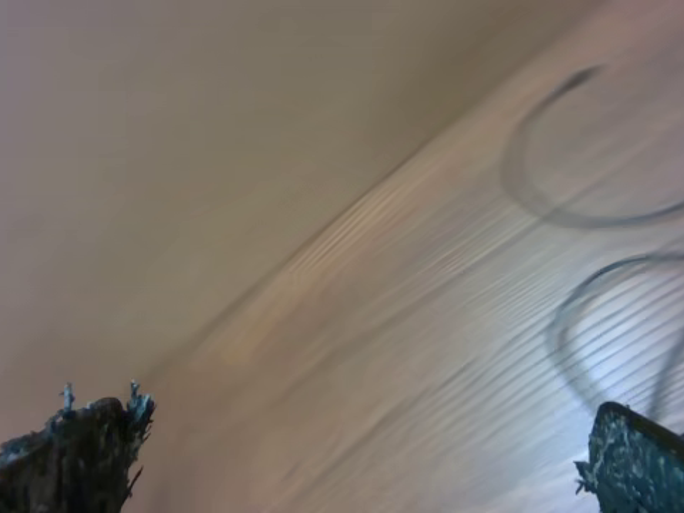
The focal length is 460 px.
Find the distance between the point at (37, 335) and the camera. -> The depth of the point at (37, 335) is 630 millimetres.
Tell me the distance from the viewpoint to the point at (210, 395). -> Along the camera's viewing axis, the point at (210, 395) is 718 millimetres out.
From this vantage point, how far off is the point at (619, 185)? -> The range from the camera to the point at (619, 185) is 429 millimetres.
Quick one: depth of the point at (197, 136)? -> The range from the camera to the point at (197, 136) is 461 millimetres.
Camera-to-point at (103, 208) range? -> Measured from the camera, the point at (103, 208) is 497 millimetres away.
